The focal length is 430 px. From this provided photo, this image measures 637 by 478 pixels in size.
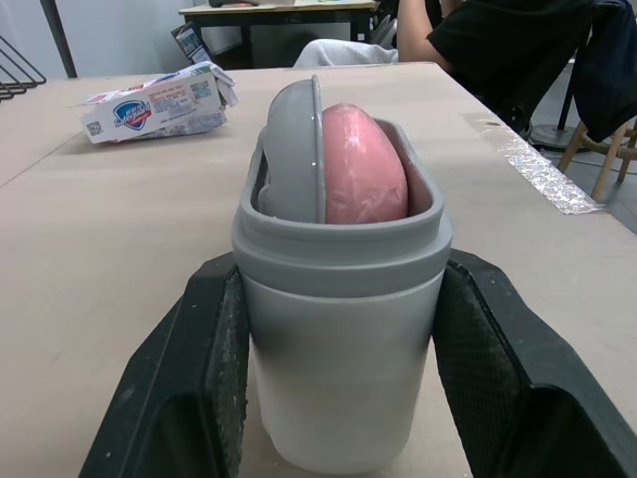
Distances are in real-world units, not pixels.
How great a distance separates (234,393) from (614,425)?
0.054 m

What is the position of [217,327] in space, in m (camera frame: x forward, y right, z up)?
(0.067, -0.016, -0.014)

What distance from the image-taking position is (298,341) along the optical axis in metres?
0.076

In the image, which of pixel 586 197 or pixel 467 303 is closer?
pixel 467 303

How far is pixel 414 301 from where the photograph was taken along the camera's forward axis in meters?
0.074

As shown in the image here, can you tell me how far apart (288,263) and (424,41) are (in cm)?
97.8

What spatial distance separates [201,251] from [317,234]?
0.537 ft

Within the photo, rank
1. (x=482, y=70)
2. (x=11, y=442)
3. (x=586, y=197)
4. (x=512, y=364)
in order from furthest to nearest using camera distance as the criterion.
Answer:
(x=482, y=70) → (x=586, y=197) → (x=11, y=442) → (x=512, y=364)

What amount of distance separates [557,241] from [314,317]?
18.9 cm

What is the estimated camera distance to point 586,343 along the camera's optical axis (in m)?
0.156

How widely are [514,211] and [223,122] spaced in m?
0.252

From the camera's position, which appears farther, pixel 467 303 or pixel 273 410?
pixel 273 410

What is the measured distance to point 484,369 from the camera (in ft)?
0.213

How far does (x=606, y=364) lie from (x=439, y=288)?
10.5cm

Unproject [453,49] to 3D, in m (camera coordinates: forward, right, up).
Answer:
(0.879, 0.282, 0.396)

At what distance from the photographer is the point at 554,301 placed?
0.177 m

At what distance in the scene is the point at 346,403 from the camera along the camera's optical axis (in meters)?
0.084

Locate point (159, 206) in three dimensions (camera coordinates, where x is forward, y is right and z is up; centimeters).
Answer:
(26.2, -9.8, 2.0)

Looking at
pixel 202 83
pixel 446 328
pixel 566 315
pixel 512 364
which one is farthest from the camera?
pixel 202 83

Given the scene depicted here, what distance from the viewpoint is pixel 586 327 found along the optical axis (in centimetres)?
16.3

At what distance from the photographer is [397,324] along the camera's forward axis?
0.246ft

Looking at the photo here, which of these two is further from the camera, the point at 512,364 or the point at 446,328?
the point at 446,328

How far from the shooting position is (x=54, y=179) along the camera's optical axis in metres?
0.311
